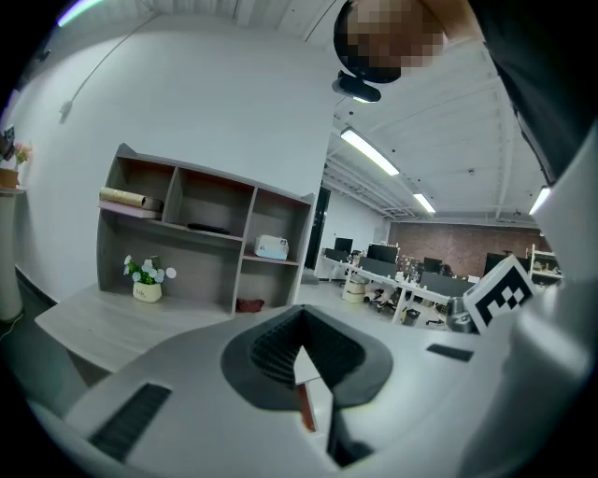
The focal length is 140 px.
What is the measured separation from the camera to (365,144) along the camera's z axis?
1450 mm

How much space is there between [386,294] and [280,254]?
2.574m

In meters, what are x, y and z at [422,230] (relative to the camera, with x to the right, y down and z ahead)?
(4.074, -0.292, 3.823)

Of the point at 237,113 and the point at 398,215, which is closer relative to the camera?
the point at 237,113

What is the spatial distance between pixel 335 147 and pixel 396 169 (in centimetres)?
107.2

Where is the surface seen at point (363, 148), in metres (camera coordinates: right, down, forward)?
(0.819, -1.161, 1.544)

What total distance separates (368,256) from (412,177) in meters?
1.988

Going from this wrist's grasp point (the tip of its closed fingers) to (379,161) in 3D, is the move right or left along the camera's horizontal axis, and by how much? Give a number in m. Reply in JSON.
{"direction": "right", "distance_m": 1.111}

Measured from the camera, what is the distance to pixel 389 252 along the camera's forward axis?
2.153 m

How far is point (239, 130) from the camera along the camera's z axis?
0.527 metres

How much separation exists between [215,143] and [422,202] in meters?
3.843

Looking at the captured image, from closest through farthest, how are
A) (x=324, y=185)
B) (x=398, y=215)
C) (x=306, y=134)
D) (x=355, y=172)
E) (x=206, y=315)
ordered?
(x=206, y=315) → (x=306, y=134) → (x=355, y=172) → (x=324, y=185) → (x=398, y=215)

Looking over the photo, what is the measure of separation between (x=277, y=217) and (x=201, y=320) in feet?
1.771

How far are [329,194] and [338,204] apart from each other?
414mm

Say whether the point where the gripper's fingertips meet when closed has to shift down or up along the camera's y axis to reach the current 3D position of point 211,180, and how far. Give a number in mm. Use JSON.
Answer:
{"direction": "up", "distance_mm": 286}

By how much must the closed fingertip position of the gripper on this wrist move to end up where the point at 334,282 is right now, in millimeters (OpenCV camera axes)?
(1012, 1231, 3871)

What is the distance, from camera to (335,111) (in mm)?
1459

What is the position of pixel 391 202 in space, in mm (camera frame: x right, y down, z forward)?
(2655, -1079, 3645)

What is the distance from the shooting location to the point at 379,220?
4612mm

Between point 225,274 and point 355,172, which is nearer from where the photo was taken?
point 225,274

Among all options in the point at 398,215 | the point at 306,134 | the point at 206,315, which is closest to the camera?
the point at 206,315

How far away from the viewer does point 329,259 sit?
3.450m

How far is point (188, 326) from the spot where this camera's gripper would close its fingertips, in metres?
0.519

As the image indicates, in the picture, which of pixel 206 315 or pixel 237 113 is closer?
pixel 206 315

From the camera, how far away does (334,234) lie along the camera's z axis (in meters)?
3.863

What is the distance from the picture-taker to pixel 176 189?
0.399 metres

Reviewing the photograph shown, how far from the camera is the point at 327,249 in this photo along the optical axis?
3602mm
